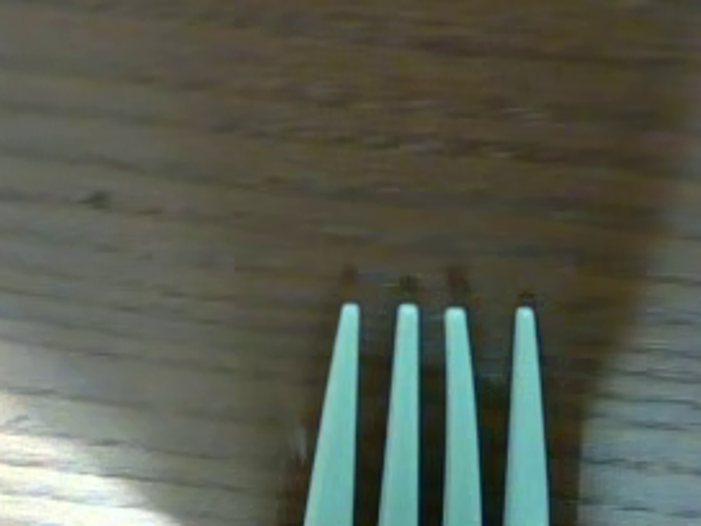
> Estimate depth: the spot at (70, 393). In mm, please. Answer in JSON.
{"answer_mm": 84}
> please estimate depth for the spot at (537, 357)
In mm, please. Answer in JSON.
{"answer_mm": 75}
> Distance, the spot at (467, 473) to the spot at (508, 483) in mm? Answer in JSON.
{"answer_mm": 4}
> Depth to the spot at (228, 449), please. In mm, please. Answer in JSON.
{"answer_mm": 85}
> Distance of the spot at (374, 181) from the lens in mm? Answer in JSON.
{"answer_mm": 70}
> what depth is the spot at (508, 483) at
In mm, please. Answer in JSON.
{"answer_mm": 78}
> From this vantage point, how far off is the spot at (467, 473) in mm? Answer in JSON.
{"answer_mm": 77}
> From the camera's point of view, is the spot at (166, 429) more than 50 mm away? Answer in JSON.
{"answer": true}
